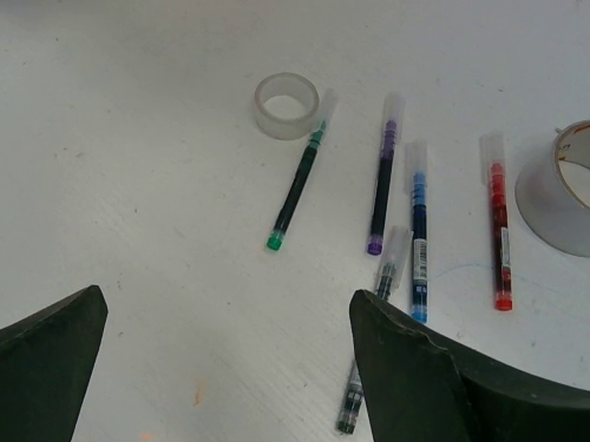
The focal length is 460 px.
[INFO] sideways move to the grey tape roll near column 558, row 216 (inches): right: 8.4
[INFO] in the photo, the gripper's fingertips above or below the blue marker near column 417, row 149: below
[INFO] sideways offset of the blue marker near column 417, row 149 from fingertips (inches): right: 5.4
